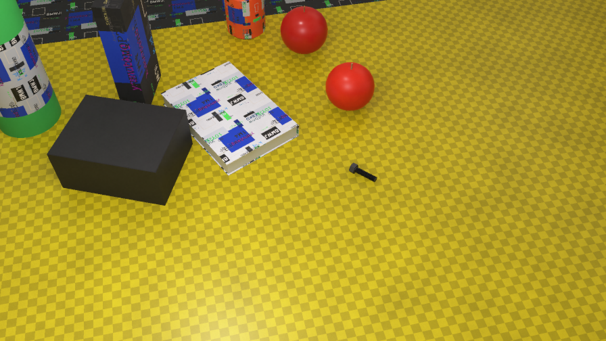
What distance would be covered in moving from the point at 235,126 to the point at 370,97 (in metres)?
0.197

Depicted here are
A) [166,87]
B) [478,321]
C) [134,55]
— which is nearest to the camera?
[478,321]

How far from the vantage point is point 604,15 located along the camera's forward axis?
103.4 cm

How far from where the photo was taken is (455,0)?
106.0 cm

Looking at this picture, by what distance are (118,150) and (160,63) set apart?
258 millimetres

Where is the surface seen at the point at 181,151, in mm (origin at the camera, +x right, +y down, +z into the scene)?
(-162, -26, 786)

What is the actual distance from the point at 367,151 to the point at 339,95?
89 mm

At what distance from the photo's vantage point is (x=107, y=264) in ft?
2.302

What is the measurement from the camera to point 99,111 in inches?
30.40

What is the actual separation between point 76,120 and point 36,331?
0.267 meters

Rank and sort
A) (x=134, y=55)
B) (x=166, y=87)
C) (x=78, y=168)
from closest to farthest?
(x=78, y=168)
(x=134, y=55)
(x=166, y=87)

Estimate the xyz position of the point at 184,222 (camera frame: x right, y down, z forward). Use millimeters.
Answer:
(-148, 65, 742)

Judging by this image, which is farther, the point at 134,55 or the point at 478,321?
the point at 134,55

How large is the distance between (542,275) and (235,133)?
430mm

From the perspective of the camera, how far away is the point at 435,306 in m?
0.670

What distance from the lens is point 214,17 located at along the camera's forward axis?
214.0cm

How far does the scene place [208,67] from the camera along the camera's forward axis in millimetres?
934

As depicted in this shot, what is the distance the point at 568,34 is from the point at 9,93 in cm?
87.2

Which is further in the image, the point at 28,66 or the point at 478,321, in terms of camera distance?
the point at 28,66

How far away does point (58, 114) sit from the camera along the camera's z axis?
0.856 m

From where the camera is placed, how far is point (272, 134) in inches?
31.92

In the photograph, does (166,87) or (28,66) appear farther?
(166,87)

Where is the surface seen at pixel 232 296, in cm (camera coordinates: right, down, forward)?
(-8.1, 14.4, 67.6)
